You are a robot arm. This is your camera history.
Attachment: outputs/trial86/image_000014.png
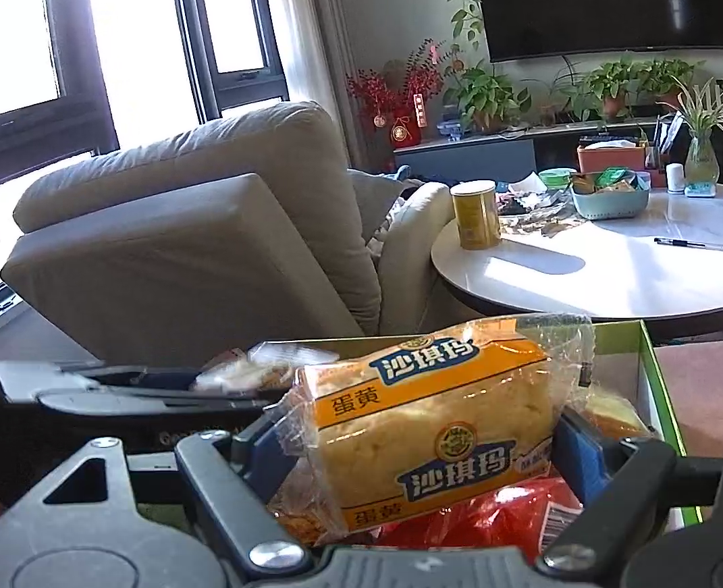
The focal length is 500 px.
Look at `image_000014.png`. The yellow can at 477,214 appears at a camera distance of ninety-one centimetres.
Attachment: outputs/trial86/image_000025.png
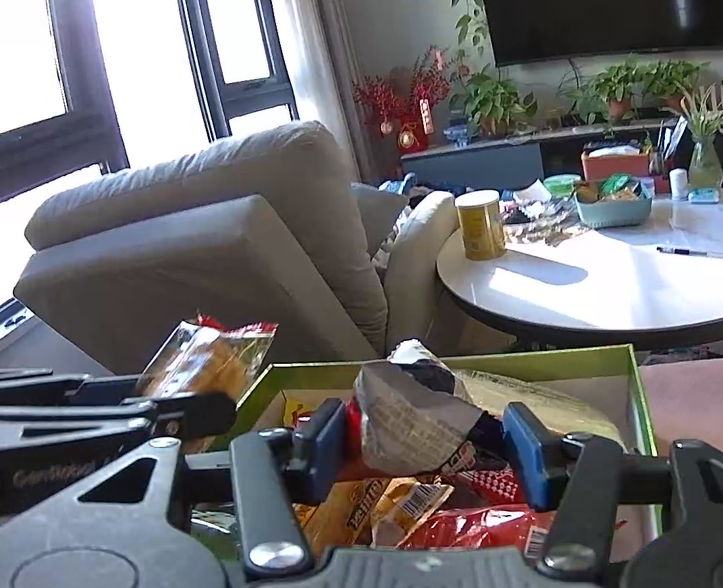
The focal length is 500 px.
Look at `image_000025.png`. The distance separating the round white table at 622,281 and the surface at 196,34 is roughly one hundred eighty centimetres.
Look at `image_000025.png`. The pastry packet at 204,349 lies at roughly twenty-two centimetres from the camera.
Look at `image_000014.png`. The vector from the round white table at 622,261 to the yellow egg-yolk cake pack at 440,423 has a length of seventy-five centimetres.
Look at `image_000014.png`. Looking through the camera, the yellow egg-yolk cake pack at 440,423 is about eleven centimetres away.
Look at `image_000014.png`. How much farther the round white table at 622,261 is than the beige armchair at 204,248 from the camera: twenty centimetres.
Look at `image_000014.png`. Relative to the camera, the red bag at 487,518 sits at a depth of eighteen centimetres.
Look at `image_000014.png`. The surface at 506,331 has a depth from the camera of twelve centimetres.
